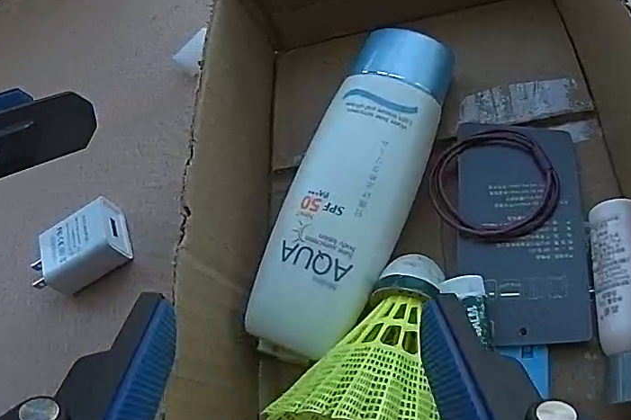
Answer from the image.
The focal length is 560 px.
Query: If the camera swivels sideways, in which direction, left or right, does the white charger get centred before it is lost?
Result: left
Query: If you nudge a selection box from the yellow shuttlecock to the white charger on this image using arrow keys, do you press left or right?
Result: left
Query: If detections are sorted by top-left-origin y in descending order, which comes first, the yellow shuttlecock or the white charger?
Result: the yellow shuttlecock
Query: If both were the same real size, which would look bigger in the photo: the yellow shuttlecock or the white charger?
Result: the yellow shuttlecock
